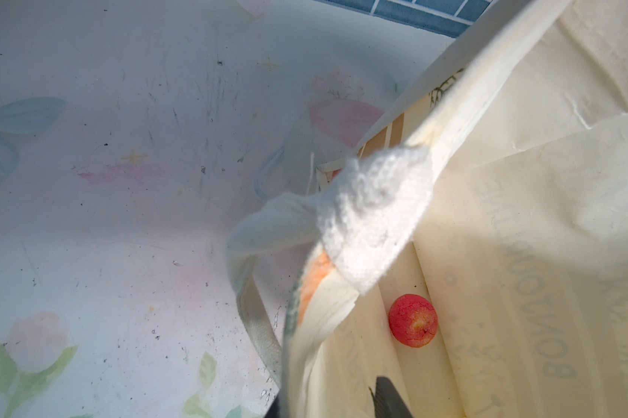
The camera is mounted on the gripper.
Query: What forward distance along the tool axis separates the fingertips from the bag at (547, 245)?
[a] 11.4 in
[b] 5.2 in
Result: b
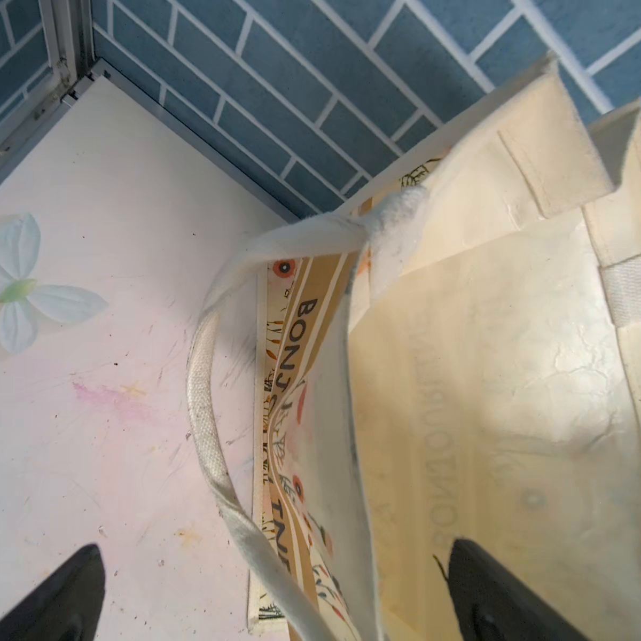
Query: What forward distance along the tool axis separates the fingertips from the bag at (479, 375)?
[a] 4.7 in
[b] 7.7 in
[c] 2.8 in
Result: b
